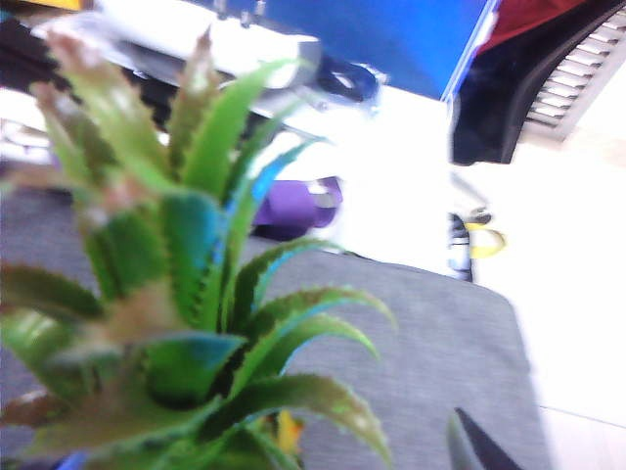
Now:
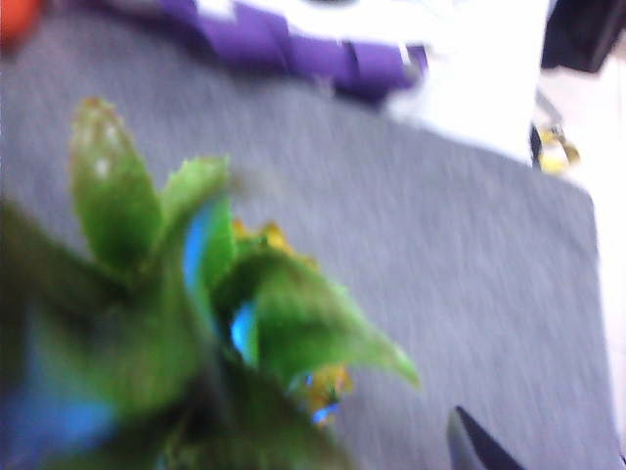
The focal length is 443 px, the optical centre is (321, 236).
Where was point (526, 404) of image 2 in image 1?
out of view
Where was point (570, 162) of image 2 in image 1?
[498, 248]
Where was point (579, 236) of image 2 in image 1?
[506, 345]
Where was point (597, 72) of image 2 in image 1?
[510, 162]
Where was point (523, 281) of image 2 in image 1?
[460, 403]
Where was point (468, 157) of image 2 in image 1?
[389, 277]
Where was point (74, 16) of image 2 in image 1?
out of view
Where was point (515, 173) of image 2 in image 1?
[435, 286]
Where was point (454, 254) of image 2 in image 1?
[386, 383]
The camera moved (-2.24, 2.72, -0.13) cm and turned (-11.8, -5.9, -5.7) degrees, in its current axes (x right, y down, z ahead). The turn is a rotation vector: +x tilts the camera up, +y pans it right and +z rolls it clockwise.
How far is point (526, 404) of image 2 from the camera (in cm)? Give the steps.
Match in image 1: out of view, so can't triangulate
Estimated depth ≈ 25.5 cm
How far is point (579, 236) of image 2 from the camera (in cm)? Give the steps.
Match in image 1: (506, 345)
Lens distortion: small
Without the rotation = (506, 345) rotated by (11.8, 5.9, 5.7) degrees = (547, 275)
Parallax in y = 275 - 236 = 39 px
Pixels from centre = 275 - 236 = 39 px
Depth = (focal length * move down - pixels from centre * move ahead) / parallax = (443 * 2.72 - 39 * (-0.13)) / 39 = (1204.96 - (-5.07)) / 39 = 1210.03 / 39 = 31.0 cm
